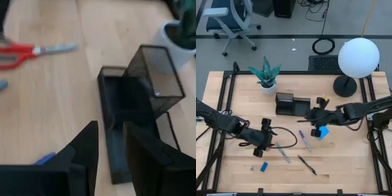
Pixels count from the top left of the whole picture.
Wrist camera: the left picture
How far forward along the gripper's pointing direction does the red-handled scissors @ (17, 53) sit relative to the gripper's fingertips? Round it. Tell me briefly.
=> 26 cm along the approach axis.
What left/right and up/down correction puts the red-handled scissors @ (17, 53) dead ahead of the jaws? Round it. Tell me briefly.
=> You'd go 16 cm left and 1 cm up.
